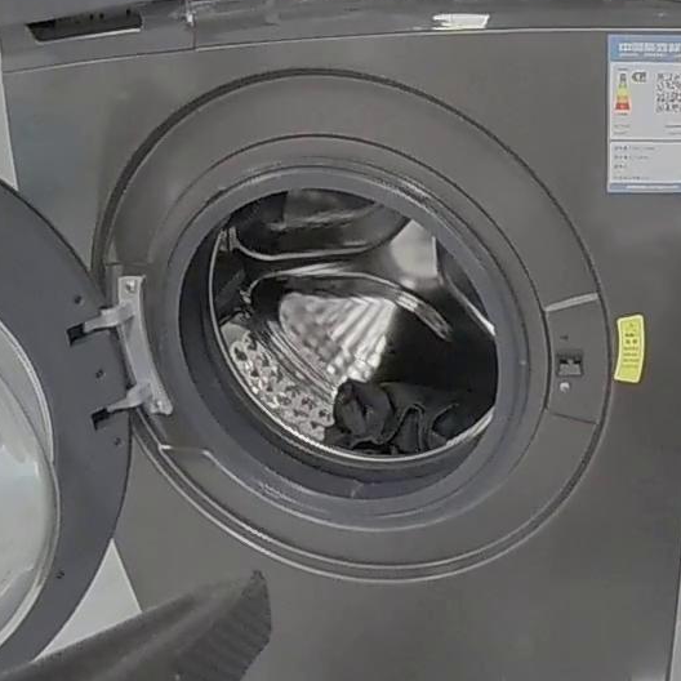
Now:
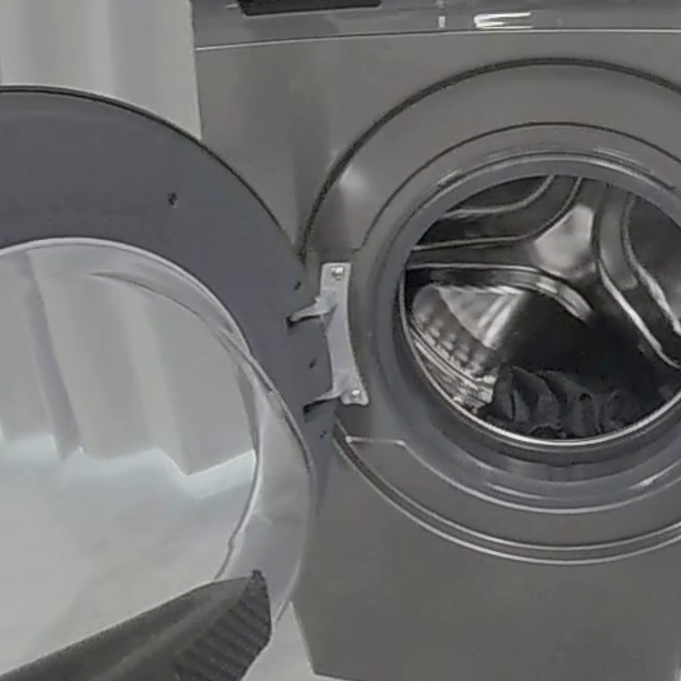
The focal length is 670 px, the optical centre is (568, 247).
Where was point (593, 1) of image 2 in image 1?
[332, 8]
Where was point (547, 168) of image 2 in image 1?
[301, 181]
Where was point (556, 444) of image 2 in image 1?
[365, 459]
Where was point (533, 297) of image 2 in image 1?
[395, 307]
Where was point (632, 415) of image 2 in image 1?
[450, 433]
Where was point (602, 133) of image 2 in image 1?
[356, 144]
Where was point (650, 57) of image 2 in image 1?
[391, 63]
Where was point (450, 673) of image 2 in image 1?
out of view
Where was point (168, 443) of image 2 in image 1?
hidden
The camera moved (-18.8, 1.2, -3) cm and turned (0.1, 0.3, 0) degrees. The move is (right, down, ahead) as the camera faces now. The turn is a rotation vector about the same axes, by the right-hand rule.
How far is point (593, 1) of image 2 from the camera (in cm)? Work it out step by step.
Same point in image 1: (332, 8)
Lens distortion: too large to triangulate
Depth ≈ 47.2 cm
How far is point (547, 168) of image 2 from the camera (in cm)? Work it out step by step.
Same point in image 1: (301, 181)
Lens distortion: too large to triangulate
Depth ≈ 51.6 cm
